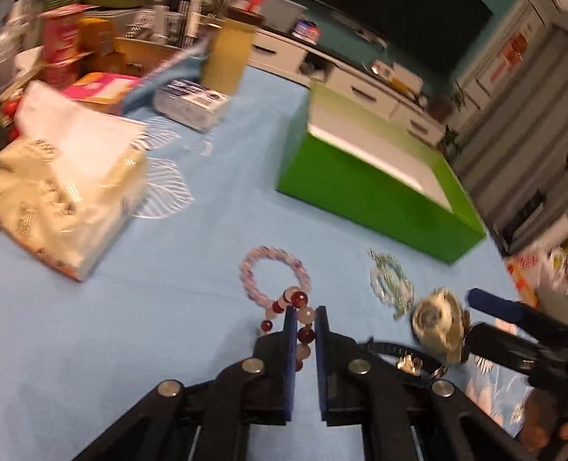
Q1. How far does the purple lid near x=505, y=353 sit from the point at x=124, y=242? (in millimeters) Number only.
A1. Not in the image

Q2. Which of the blue tablecloth near x=84, y=340 and the point at x=385, y=38 is at the greater distance from the camera?
A2. point at x=385, y=38

